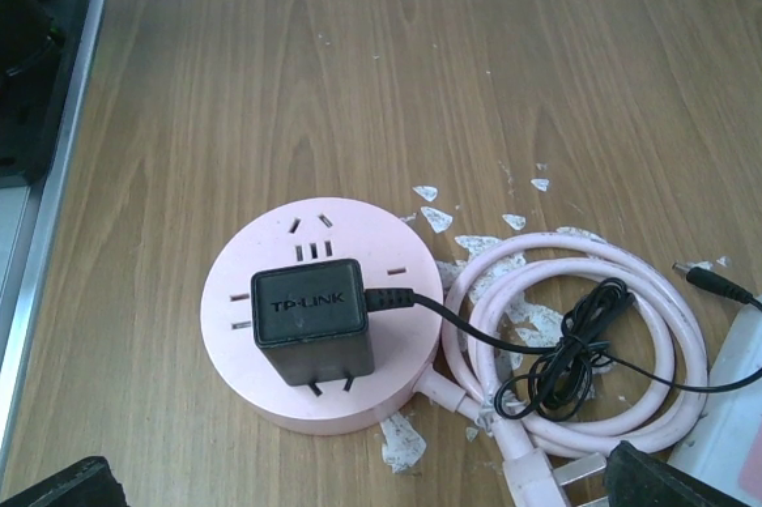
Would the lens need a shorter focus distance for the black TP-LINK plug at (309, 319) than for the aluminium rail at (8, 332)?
Yes
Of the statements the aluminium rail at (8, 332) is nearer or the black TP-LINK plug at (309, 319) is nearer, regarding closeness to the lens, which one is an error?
The aluminium rail is nearer
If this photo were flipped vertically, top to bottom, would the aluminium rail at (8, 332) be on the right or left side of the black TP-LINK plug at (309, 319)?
Left
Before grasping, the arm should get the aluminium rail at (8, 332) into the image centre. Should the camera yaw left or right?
Left
